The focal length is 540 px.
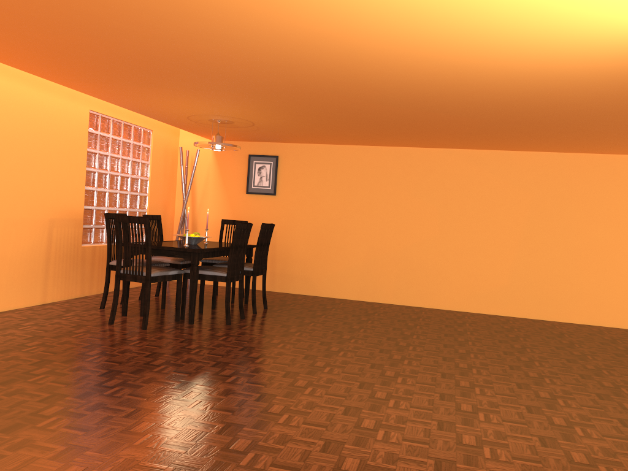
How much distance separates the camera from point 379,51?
8.82 feet

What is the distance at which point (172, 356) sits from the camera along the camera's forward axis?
3.22 m

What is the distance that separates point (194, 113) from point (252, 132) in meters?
0.96

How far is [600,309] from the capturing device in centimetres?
543

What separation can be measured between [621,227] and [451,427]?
3.97 meters

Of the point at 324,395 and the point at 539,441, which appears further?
the point at 324,395

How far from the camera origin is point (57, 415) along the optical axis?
7.23 ft

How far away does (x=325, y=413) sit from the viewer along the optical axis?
245 cm

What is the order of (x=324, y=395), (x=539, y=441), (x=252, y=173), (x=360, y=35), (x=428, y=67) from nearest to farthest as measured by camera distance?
(x=539, y=441)
(x=360, y=35)
(x=324, y=395)
(x=428, y=67)
(x=252, y=173)

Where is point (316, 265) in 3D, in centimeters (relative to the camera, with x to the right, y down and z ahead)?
(2, 34, 615)

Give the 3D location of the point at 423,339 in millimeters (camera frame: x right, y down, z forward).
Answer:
(845, 802, 4196)

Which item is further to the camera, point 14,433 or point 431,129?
point 431,129

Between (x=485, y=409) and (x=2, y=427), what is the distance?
2095 millimetres

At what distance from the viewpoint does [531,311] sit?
5593 mm

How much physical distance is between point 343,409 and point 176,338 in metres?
1.56

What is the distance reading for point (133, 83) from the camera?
12.3 ft

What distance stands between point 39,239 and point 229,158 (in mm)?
2496

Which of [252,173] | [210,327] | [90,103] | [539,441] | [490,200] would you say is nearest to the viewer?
[539,441]

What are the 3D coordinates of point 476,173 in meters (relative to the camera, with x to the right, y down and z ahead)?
(1.70, -0.65, 5.71)

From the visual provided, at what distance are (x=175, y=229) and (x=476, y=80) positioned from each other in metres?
4.44

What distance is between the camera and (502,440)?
2.27m

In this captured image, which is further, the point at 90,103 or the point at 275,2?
the point at 90,103

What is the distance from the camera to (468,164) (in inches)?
226
